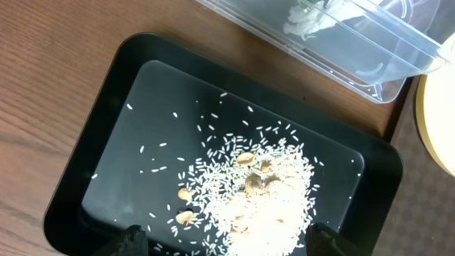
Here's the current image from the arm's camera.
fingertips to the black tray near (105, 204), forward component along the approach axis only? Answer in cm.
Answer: 12.0 cm
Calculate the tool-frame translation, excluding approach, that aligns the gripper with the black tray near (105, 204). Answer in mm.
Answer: left: 109 mm, then down: 82 mm
